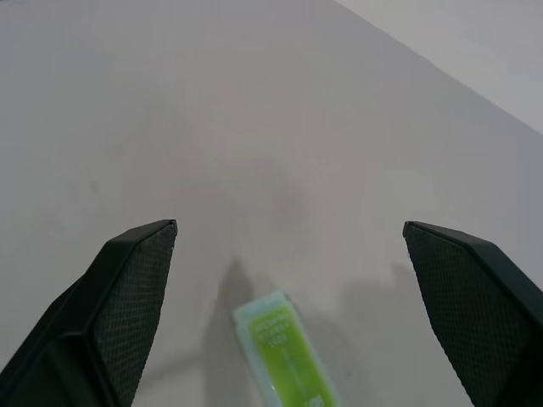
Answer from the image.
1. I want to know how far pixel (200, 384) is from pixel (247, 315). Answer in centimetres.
3 centimetres.
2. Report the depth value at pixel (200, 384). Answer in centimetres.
11 centimetres.
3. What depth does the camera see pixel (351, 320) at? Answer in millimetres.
133 millimetres.
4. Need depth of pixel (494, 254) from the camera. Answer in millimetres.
69 millimetres.
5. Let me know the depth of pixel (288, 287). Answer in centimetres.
14 centimetres.
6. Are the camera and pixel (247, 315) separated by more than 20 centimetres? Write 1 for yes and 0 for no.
0
